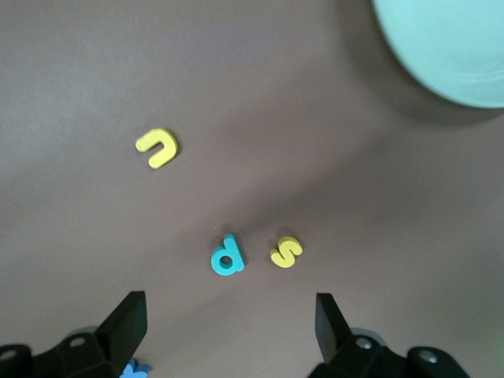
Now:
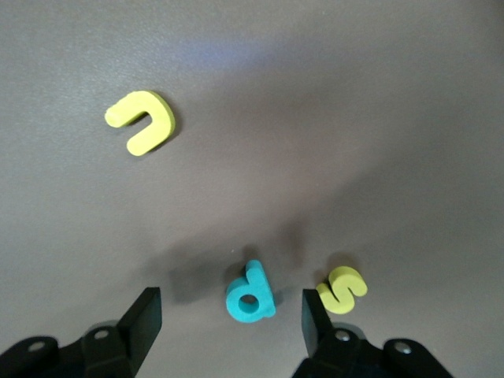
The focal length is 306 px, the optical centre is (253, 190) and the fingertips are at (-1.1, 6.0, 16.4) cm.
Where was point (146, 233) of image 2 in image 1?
[157, 217]
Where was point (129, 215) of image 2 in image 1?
[147, 206]
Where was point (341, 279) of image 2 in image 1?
[285, 244]
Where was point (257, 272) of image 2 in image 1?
[231, 241]
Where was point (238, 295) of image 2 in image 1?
[218, 256]
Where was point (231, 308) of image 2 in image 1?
[214, 265]
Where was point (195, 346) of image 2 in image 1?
[190, 294]
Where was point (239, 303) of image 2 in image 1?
[220, 262]
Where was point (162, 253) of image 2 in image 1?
[168, 230]
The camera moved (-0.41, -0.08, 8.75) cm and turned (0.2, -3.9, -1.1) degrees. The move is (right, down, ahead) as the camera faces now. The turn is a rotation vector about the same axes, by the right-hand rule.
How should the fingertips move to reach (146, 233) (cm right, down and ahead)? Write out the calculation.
Match in image 1: (157, 217)
Lens distortion: small
Corrected for the turn = (157, 217) rotated by (-0.2, 3.9, 1.1) degrees = (179, 216)
Shift in x = 179 - 146 = 33 px
Pixels from centre = 179 - 253 = -74 px
Depth = (focal length * move right - pixels from centre * move ahead) / shift = (306 * (-0.41) - (-74) * 8.75) / 33 = (-125.46 - (-647.5)) / 33 = 522.04 / 33 = 15.8 cm
Right of the camera = (x - centre x) * depth / focal length = (146 - 253) * 15.8 / 306 = -5.5 cm
Down from the camera = (y - centre y) * depth / focal length = (233 - 190) * 15.8 / 306 = 2.2 cm
From the fingertips = (right, down, depth) - fingertips = (-5.5, 2.2, 15.8) - (-1.1, 6.0, 16.4) = (-4.4, -3.8, -0.6) cm
If I closed now, would that point be between the fingertips? no
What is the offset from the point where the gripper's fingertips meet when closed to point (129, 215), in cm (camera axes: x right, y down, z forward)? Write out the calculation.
Match in image 1: (147, 206)
Lens distortion: small
Corrected for the turn = (147, 206) rotated by (-0.2, 3.9, 1.1) degrees = (170, 205)
Shift in x = 170 - 129 = 41 px
Pixels from centre = 170 - 253 = -83 px
Depth = (focal length * move right - pixels from centre * move ahead) / shift = (306 * (-0.41) - (-83) * 8.75) / 41 = (-125.46 - (-726.25)) / 41 = 600.79 / 41 = 14.7 cm
Right of the camera = (x - centre x) * depth / focal length = (129 - 253) * 14.7 / 306 = -6.0 cm
Down from the camera = (y - centre y) * depth / focal length = (215 - 190) * 14.7 / 306 = 1.2 cm
From the fingertips = (right, down, depth) - fingertips = (-6.0, 1.2, 14.7) - (-1.1, 6.0, 16.4) = (-4.9, -4.8, -1.7) cm
If I closed now, would that point be between the fingertips? no
